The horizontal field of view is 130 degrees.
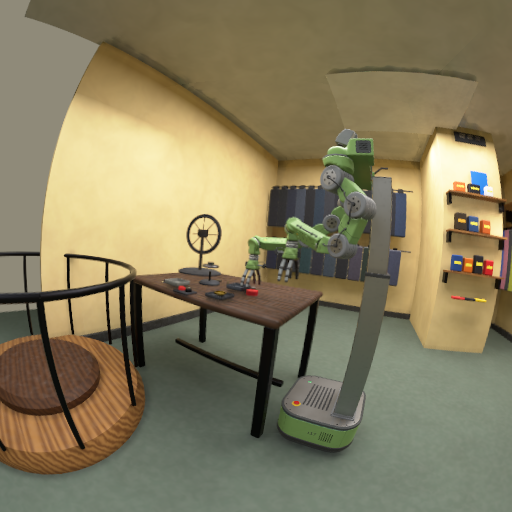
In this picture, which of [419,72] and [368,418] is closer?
[368,418]

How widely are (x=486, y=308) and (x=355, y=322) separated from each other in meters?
2.07

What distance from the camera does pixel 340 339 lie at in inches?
101.07

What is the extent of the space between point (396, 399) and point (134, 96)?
3.67 m

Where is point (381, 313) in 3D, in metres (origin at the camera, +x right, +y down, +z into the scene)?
(0.534, 0.245, 0.837)

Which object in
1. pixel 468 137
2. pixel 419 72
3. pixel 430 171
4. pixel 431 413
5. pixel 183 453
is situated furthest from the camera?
pixel 430 171

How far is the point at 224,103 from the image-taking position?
261.5 centimetres

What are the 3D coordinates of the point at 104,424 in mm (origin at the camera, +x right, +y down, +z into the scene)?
(-756, 841, 719)

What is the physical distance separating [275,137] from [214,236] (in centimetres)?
208.1

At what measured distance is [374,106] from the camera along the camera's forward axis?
2.09 metres

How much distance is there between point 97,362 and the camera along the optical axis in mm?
1161

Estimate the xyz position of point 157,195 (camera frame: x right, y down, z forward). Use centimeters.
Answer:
(-107.8, -66.2, 224.8)

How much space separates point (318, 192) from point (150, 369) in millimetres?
3749

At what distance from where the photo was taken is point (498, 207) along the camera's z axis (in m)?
1.62

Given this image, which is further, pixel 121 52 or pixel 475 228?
pixel 475 228

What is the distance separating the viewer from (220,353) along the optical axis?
2025 millimetres

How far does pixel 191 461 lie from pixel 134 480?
1.022 ft

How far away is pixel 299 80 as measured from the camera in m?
1.99

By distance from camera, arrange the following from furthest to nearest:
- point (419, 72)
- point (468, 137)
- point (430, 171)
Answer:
point (430, 171)
point (468, 137)
point (419, 72)

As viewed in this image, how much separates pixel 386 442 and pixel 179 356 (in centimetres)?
178.7

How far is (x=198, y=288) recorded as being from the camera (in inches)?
54.41

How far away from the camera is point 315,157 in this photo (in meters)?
4.26

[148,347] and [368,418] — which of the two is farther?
[148,347]
